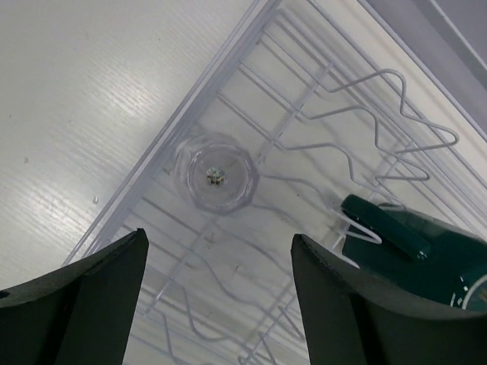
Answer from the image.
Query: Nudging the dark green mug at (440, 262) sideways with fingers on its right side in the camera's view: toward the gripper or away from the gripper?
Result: Toward the gripper
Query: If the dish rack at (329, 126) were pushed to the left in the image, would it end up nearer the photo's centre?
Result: Yes
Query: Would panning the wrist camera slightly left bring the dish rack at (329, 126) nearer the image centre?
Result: No
